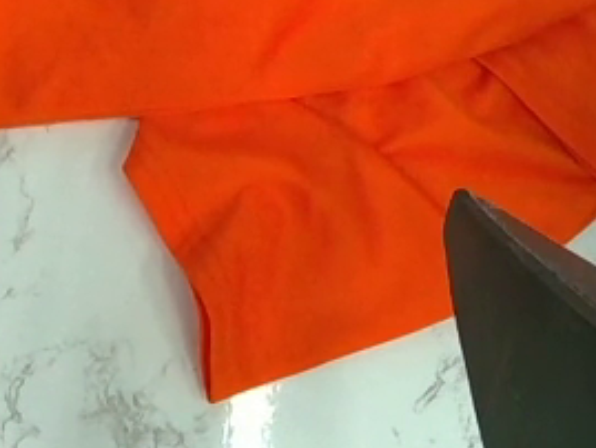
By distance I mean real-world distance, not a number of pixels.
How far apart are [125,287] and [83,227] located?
2.9cm

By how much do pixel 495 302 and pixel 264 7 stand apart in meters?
0.27

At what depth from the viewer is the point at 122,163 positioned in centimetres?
35.1

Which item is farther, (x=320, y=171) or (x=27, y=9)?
(x=320, y=171)

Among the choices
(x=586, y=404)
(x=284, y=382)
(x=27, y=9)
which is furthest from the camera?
(x=284, y=382)

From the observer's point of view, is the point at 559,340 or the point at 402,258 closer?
the point at 559,340

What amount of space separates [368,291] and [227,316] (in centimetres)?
6.4

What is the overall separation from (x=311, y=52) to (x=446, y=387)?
15.6 cm

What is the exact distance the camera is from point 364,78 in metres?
0.39

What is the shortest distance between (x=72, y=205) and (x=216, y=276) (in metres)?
0.06

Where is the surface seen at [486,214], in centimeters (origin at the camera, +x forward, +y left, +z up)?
(13.7, -2.9, 0.2)

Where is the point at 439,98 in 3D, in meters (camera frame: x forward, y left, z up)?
(0.398, -0.064, 0.057)

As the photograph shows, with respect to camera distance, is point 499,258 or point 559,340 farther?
point 499,258

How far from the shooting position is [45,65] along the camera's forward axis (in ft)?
1.11

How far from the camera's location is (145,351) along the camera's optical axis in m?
0.35

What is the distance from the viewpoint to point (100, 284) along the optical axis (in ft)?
1.12

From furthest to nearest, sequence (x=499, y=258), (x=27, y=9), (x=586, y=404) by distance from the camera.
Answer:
1. (x=27, y=9)
2. (x=499, y=258)
3. (x=586, y=404)

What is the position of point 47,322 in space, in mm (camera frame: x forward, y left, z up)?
(334, 97, -38)

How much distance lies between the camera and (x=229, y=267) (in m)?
0.35

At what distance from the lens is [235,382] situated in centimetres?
35.1

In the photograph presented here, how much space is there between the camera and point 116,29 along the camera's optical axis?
0.35m

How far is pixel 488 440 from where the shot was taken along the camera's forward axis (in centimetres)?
13.7

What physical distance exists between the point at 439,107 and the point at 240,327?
13.5cm
